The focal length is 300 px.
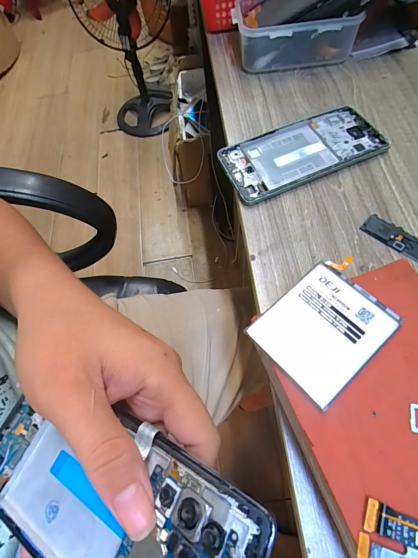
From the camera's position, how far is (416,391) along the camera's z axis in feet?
0.550

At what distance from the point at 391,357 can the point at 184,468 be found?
131mm

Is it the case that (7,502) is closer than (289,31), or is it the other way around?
(7,502)

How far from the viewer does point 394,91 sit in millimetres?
329

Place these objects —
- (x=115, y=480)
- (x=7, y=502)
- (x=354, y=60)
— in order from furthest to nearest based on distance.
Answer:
(x=354, y=60) → (x=7, y=502) → (x=115, y=480)

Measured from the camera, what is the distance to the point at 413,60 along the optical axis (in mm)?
352

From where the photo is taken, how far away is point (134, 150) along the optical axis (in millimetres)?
1380

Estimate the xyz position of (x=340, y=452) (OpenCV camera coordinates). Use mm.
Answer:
(69, 91, 157)

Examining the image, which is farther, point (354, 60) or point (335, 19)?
point (354, 60)

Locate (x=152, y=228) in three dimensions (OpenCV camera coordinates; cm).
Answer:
(-22.8, -20.6, 121.7)

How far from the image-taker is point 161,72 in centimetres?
146.5

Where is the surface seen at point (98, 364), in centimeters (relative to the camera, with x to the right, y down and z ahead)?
(-5.6, 4.3, 15.1)

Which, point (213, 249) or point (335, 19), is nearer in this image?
point (335, 19)

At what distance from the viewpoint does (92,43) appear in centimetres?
175.0

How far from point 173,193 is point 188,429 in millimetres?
1173

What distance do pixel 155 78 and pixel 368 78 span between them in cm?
145.4

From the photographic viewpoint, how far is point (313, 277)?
19.8 cm

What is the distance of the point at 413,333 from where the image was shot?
18.2cm

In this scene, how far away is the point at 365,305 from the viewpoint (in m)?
0.186

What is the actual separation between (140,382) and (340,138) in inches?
11.63

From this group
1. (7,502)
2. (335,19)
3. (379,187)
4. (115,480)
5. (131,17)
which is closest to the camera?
(115,480)

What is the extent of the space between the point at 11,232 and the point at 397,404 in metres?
0.323

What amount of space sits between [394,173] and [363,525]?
0.277m
